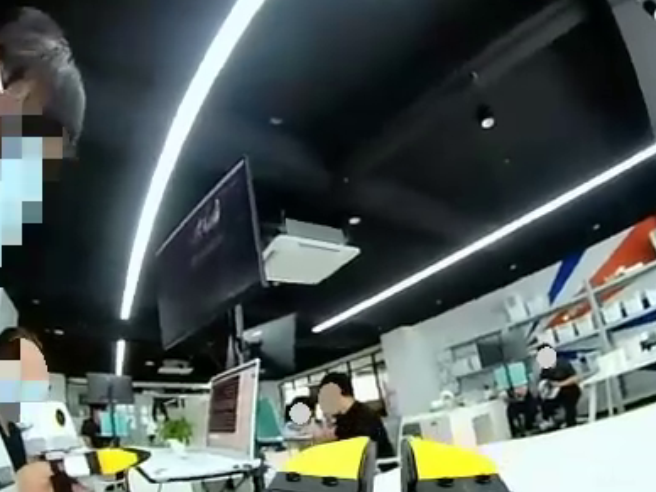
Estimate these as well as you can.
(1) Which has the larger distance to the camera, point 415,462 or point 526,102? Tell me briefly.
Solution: Out of point 415,462 and point 526,102, the one further from the camera is point 526,102.
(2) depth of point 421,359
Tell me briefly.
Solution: The depth of point 421,359 is 5.36 m.
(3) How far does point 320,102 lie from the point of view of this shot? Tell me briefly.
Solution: Relative to the camera, point 320,102 sits at a depth of 2.43 m.
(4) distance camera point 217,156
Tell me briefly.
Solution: Seen from the camera, point 217,156 lies at a depth of 2.77 m.
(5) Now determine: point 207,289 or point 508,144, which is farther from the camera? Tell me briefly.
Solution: Of the pair point 207,289 and point 508,144, the one farther out is point 508,144.
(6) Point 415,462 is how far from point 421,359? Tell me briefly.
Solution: The segment joining point 421,359 and point 415,462 has a length of 5.75 m.
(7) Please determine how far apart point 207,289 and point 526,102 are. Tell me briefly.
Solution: The straight-line distance between point 207,289 and point 526,102 is 2.68 m.
